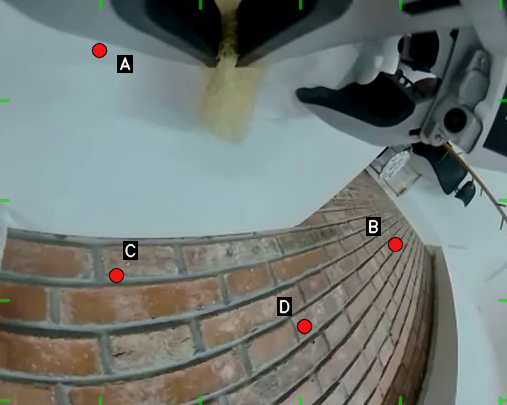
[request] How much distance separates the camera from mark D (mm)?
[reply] Mark D sits about 374 mm away.
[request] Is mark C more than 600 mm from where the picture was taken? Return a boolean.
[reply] False
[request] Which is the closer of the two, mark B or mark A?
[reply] Should be mark A.
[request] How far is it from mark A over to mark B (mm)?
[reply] Around 1458 mm.
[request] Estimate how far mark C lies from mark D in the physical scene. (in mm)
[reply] approx 358 mm
